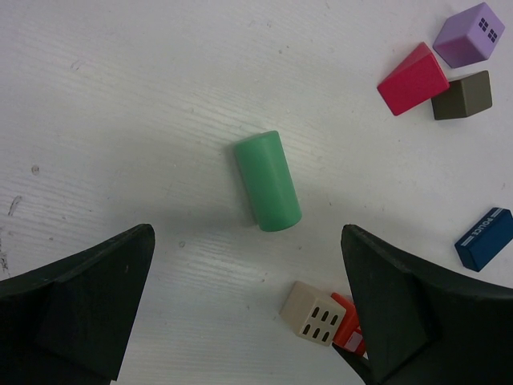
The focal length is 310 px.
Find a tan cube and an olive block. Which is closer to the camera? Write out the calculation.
Tan cube: at (314, 316), depth ≈ 20.6 cm
Olive block: at (467, 96), depth ≈ 23.1 cm
Depths: 20.6 < 23.1
Closer to the camera: tan cube
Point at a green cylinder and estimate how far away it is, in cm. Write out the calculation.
Position in the image: (260, 156)
Edge pixels: (254, 136), (283, 229)
Apparent size = √((283 − 254)² + (229 − 136)²) = 97 px
Physical size ≈ 5.9 cm
Distance = focal length × physical size / apparent size = 310 × 5.9 / 97 = 18.9 cm
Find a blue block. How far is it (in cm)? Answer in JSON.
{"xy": [489, 237], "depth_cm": 28.1}
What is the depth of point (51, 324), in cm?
8.0
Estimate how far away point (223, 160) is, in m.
0.20
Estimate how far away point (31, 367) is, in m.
0.07
